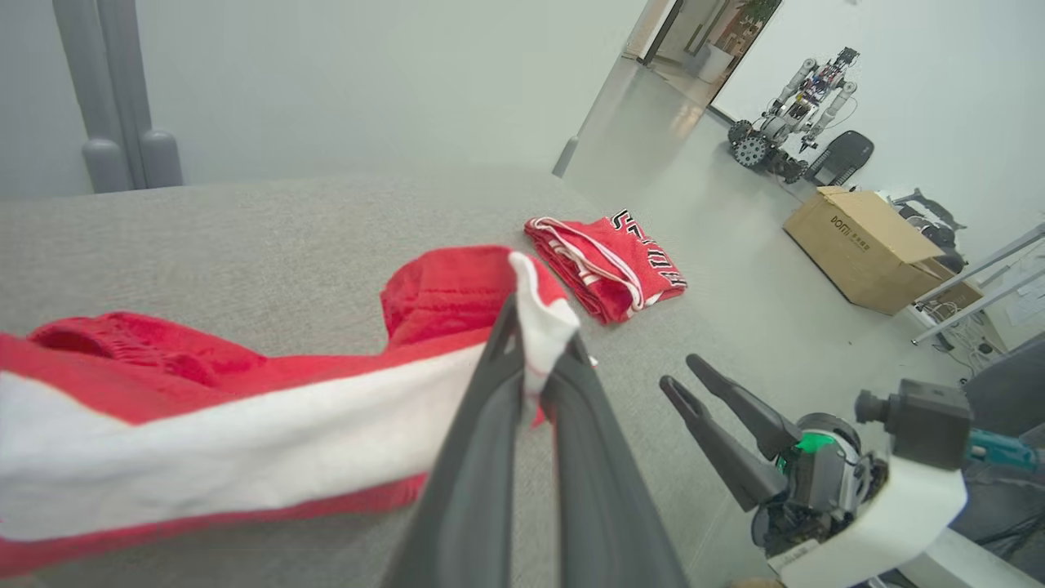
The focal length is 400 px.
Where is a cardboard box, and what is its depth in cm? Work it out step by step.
Position in the image: (864, 245)
Edge pixels: (814, 194), (918, 298)
Size in pixels = √((918 - 814)² + (298 - 194)²) = 147 px
Real size ≈ 68.4 cm
Depth = focal length × real size / size in pixels = 400 × 68.4 / 147 = 186.1 cm
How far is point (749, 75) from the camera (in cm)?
357.7
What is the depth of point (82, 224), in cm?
26.8
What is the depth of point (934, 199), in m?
2.877
